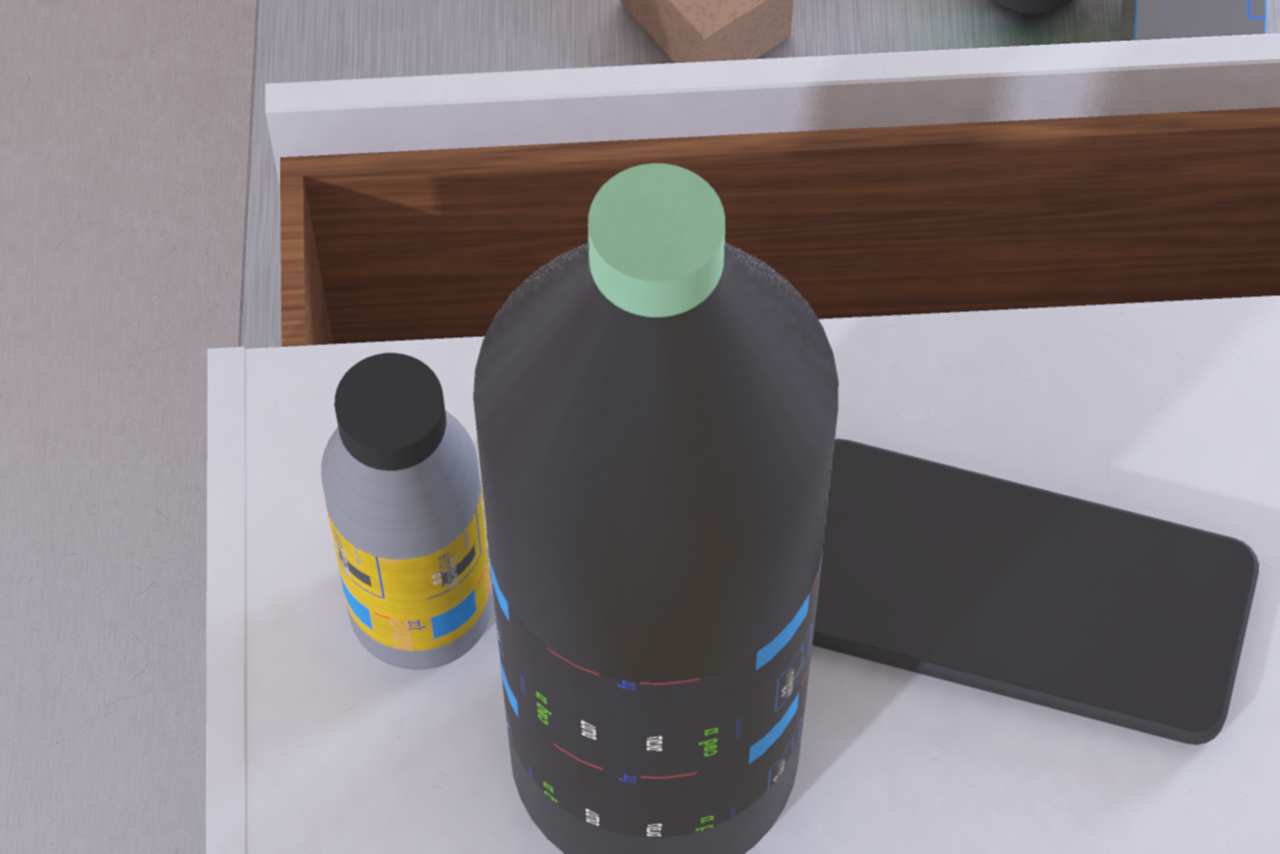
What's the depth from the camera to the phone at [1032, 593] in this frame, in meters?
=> 1.00 metres
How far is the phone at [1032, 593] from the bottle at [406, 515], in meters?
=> 0.21 metres
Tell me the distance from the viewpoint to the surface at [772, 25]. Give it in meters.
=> 1.70 metres
